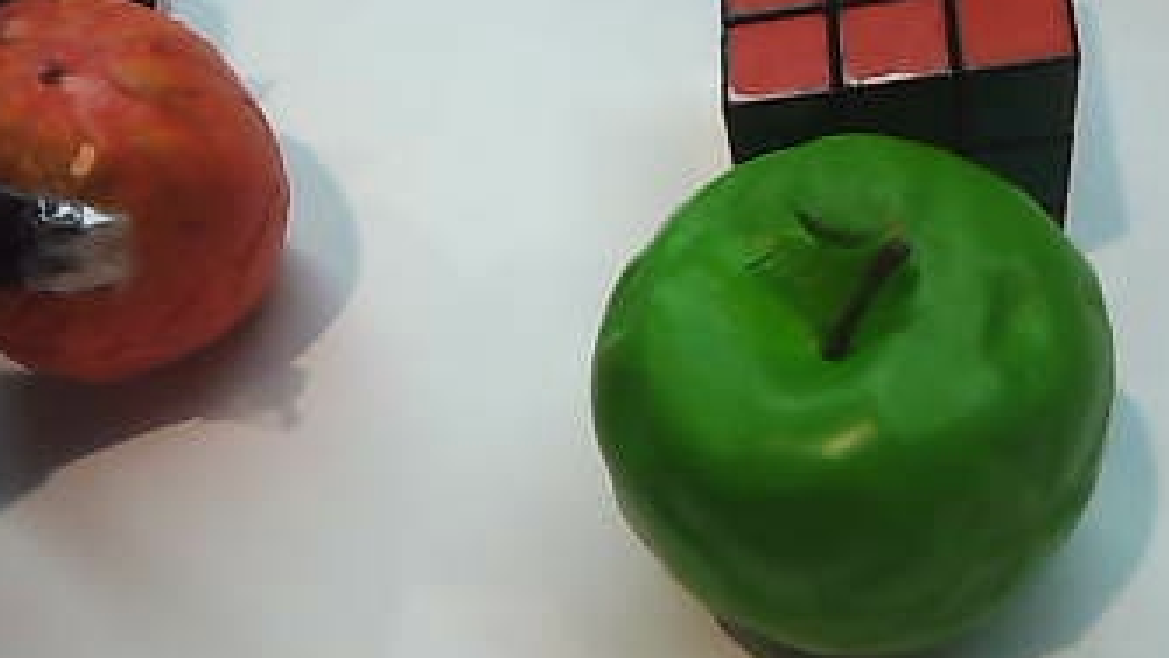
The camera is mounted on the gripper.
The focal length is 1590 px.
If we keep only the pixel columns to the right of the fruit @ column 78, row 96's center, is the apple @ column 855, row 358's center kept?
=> yes
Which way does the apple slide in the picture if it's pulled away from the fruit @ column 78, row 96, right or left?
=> right
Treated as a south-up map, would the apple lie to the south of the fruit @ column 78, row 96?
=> no
